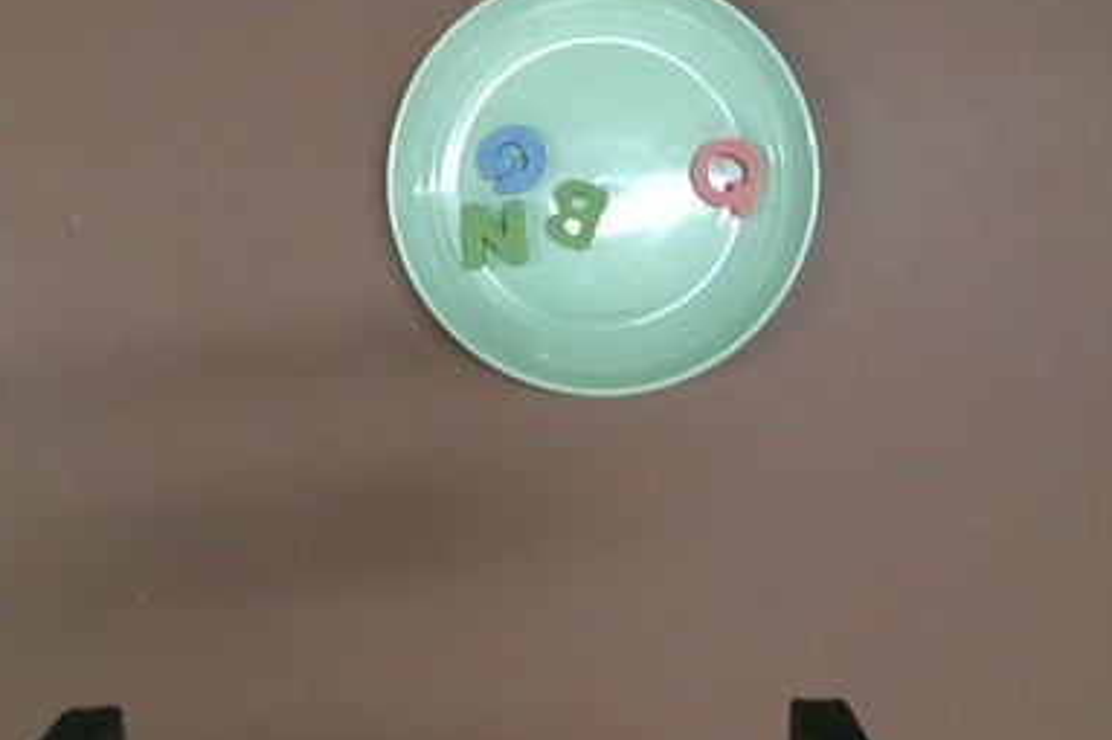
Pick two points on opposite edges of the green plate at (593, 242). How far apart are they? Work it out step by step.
Real span ≈ 19.6 cm
Edges: (387, 178), (817, 178)
Apparent span = 817 - 387 = 430 px
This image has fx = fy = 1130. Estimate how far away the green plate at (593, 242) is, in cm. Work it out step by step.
Distance = focal length * real span / apparent span = 1130 * 19.6 / 430 = 51.5 cm
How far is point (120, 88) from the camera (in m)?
0.545
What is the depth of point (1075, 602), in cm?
53.3
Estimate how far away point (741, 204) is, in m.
0.523
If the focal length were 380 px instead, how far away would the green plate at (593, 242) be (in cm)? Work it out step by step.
Distance = focal length * real span / apparent span = 380 * 19.6 / 430 = 17.3 cm
